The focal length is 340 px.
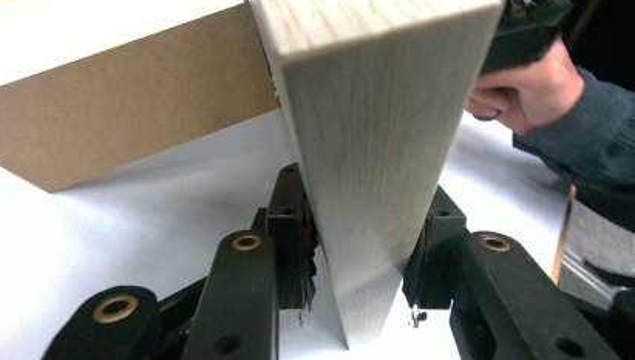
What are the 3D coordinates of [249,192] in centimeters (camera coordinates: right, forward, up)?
(-4.8, 23.8, -0.9)

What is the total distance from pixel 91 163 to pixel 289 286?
7.33 inches

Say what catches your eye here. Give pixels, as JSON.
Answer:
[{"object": "brown backing board", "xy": [124, 110]}]

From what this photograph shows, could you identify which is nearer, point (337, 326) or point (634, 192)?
point (337, 326)

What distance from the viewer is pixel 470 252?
0.069 metres

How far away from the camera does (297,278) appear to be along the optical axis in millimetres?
81

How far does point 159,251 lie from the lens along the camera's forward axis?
0.195 meters

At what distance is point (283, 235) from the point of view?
78 mm

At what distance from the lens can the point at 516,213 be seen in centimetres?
30.4

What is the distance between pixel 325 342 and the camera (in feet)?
0.633

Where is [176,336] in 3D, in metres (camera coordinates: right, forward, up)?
(-0.026, 0.061, -0.029)

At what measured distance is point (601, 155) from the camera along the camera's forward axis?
236mm

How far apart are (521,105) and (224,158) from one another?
8.75 inches

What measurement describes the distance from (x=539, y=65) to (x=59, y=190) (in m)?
0.312

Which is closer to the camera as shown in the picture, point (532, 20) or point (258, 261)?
point (258, 261)

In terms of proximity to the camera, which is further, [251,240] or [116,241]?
[116,241]

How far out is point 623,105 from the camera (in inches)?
8.68

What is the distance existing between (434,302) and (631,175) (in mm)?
249
